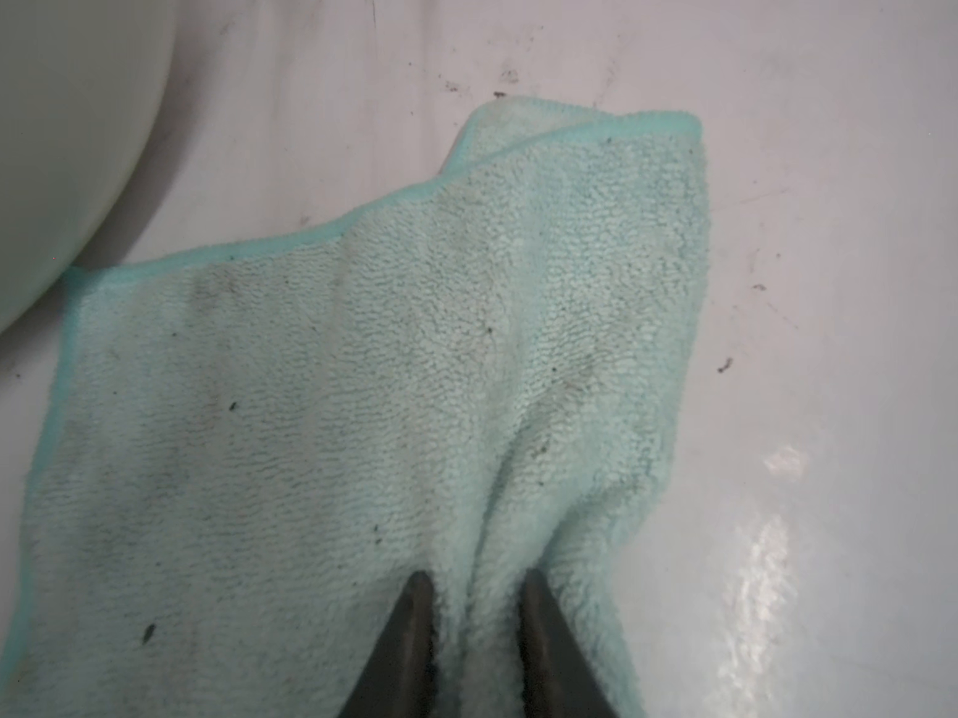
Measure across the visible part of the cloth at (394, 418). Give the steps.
Actual span ≈ 17.6 cm
Edge pixels: (46, 418), (676, 418)
Span in the image = 676 − 46 = 630 px
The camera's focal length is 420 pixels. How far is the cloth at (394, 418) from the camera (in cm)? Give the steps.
Distance from the camera = focal length × actual span ÷ span in the image = 420 × 17.6 ÷ 630 = 11.7 cm
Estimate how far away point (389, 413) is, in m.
0.105
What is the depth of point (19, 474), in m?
0.122
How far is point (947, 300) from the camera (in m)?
0.112
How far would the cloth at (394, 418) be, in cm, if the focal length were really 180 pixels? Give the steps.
Distance from the camera = focal length × actual span ÷ span in the image = 180 × 17.6 ÷ 630 = 5.0 cm
